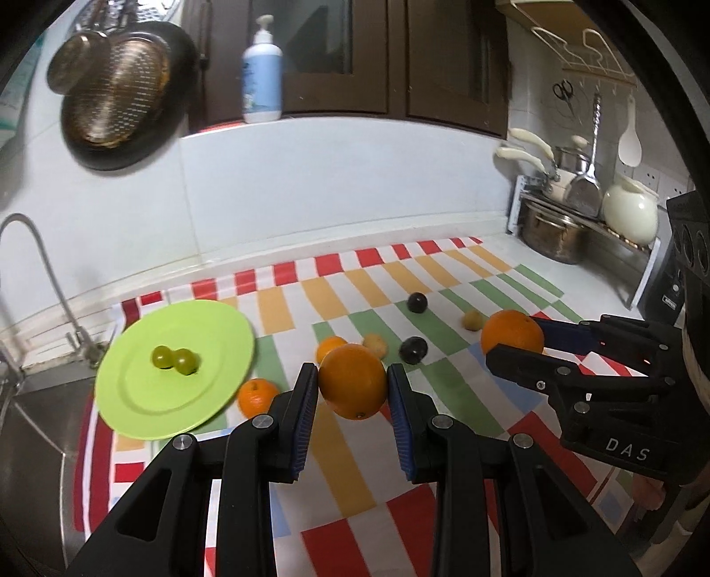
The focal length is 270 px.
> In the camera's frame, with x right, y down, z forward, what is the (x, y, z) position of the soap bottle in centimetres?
(-12.3, -27.6, 31.2)
